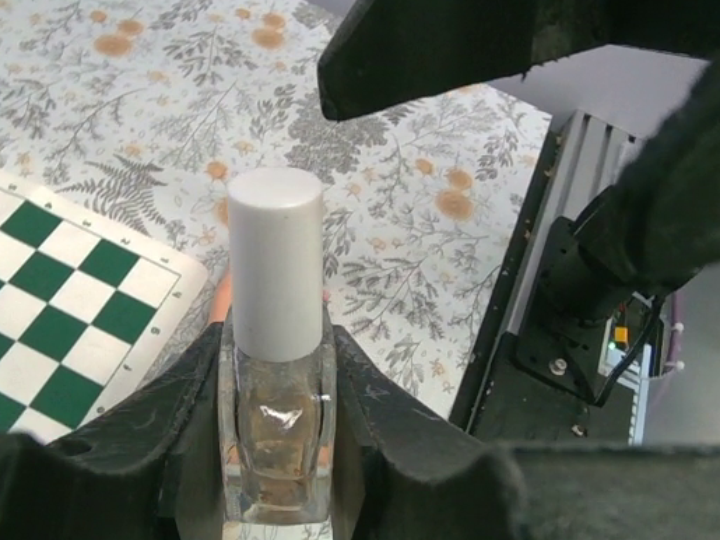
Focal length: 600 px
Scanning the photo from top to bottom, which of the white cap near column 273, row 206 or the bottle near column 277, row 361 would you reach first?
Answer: the white cap
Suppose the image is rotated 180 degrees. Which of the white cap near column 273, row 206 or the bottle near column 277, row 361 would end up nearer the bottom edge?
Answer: the white cap
